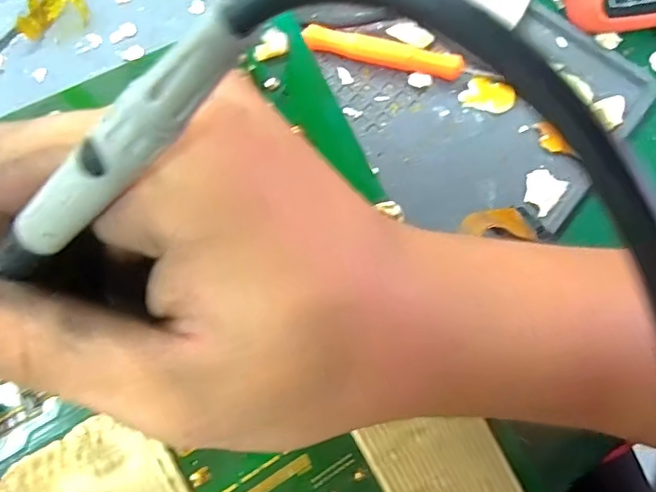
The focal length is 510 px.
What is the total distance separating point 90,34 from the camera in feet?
0.824

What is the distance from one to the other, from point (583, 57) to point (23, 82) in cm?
28.1

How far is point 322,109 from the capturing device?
0.174 meters

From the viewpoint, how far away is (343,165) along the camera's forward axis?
0.175 metres

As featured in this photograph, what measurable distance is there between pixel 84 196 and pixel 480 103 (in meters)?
0.223

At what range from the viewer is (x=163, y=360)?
0.307 feet

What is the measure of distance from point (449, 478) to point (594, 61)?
22.0cm

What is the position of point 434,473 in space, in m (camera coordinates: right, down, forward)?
(0.034, 0.076, 0.176)

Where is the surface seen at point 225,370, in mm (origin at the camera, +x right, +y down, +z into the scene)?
(-20, 24, 96)

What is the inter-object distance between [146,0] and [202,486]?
9.34 inches

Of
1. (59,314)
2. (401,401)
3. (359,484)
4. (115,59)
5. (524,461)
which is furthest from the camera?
(115,59)

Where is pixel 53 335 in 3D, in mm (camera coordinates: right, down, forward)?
(-50, 16, 87)

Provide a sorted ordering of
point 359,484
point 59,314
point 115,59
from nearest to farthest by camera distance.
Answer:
point 59,314
point 359,484
point 115,59

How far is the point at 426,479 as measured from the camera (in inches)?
6.87

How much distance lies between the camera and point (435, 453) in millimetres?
176

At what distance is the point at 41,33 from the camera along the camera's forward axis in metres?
0.246

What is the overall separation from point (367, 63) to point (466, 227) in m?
0.105

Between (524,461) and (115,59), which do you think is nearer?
(524,461)

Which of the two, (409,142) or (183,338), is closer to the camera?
(183,338)

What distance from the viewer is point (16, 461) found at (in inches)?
5.17

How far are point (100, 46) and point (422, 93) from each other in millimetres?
164

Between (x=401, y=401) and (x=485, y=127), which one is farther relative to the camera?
(x=485, y=127)

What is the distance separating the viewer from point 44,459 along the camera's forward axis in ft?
0.435
